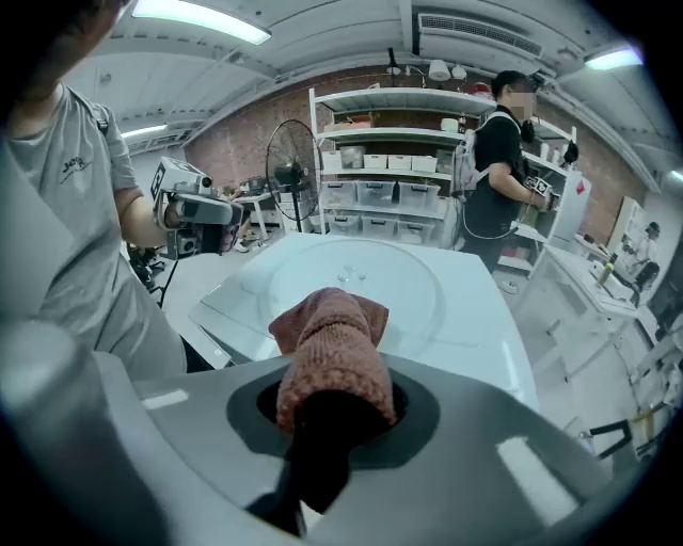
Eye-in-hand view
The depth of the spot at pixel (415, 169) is 55.1 inches.
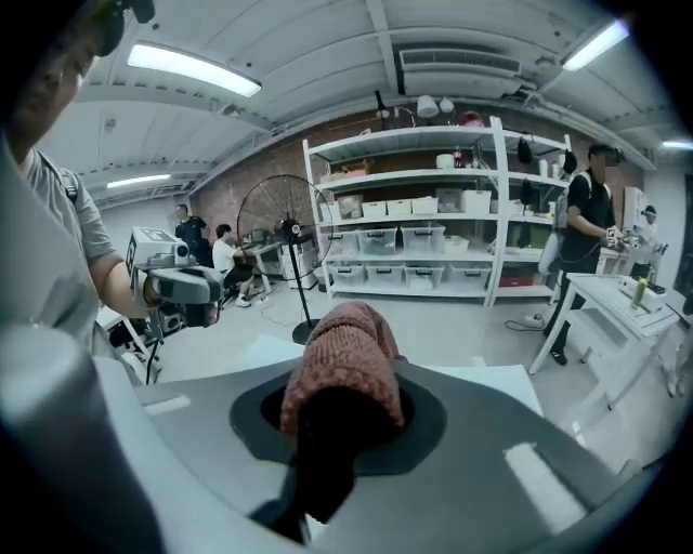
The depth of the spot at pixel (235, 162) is 100.8 inches.
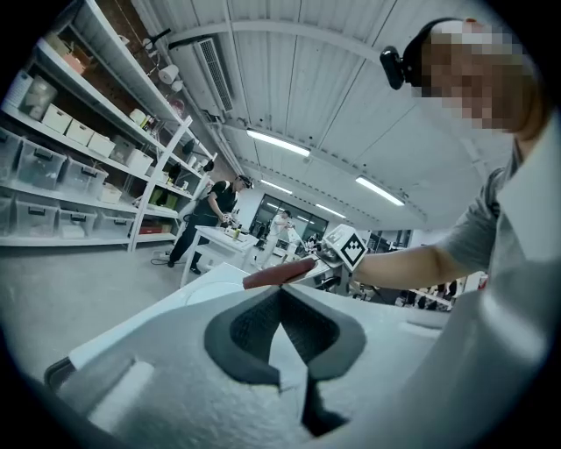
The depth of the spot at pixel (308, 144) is 95.7 inches.
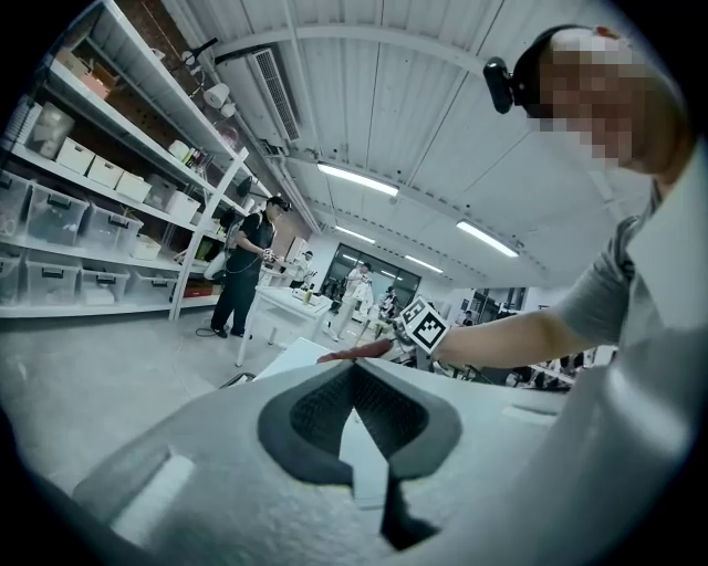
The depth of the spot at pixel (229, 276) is 59.9 inches.
